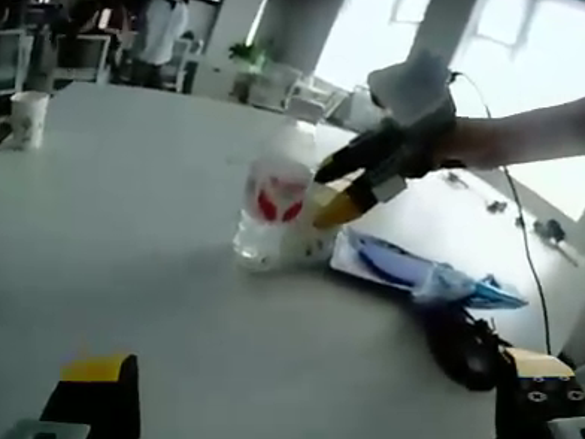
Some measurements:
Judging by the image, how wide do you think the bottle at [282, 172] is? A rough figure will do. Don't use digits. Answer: two inches
